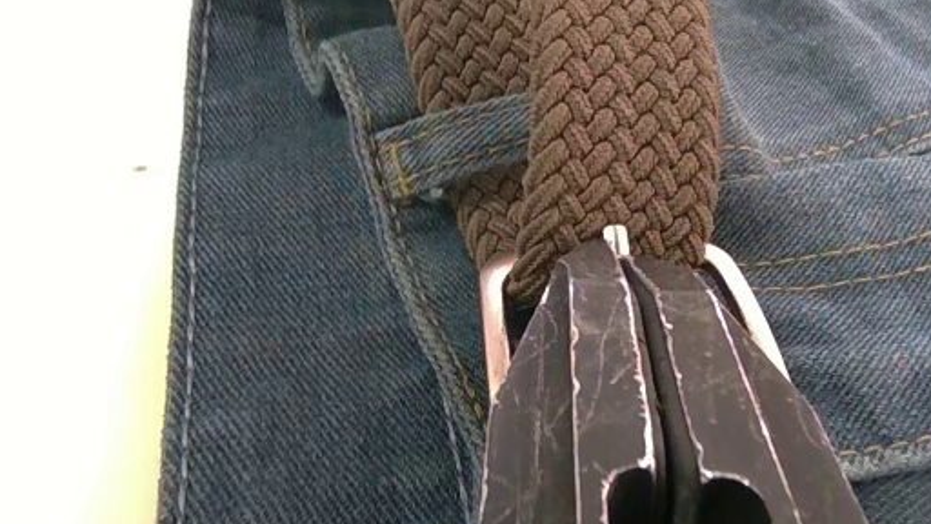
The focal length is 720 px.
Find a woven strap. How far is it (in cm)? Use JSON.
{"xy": [611, 53], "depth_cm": 10.6}
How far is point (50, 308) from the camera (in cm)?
12.9
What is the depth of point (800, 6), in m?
0.180
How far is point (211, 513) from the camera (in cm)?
9.6
